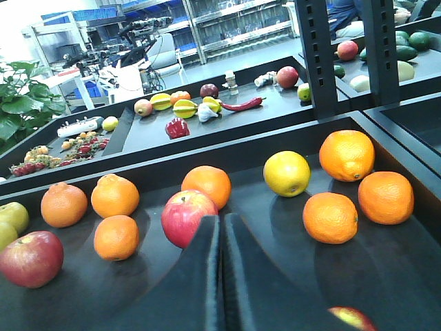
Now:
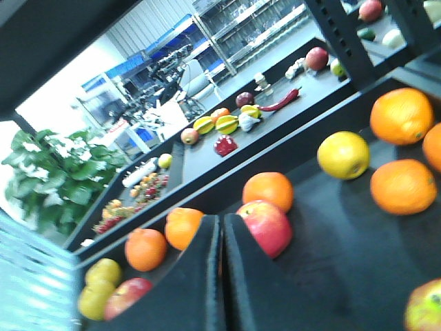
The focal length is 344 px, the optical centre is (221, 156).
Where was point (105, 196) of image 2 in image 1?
[32, 138]
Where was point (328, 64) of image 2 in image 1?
[296, 85]
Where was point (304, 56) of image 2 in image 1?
[276, 70]
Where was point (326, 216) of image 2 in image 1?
[254, 224]
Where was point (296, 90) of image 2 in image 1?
[260, 99]
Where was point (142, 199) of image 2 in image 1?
[73, 154]
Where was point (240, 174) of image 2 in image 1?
[186, 160]
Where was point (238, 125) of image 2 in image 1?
[195, 113]
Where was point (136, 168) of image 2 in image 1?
[77, 121]
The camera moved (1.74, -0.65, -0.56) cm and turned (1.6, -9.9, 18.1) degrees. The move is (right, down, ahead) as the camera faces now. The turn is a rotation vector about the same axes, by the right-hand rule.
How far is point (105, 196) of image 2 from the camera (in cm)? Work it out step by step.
Match in image 1: (32, 138)
Lens distortion: small
Corrected for the turn = (32, 138) rotated by (-1.6, 9.9, -18.1) degrees = (107, 195)
Disparity in x = 107 - 105 = 2 px, too small to triangulate
Estimated depth ≈ 154.7 cm
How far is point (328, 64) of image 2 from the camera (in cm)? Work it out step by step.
Match in image 1: (296, 85)
Lens distortion: small
Corrected for the turn = (296, 85) rotated by (-1.6, 9.9, -18.1) degrees = (334, 62)
Disparity in x = 334 - 328 = 6 px, too small to triangulate
Estimated depth ≈ 122.2 cm
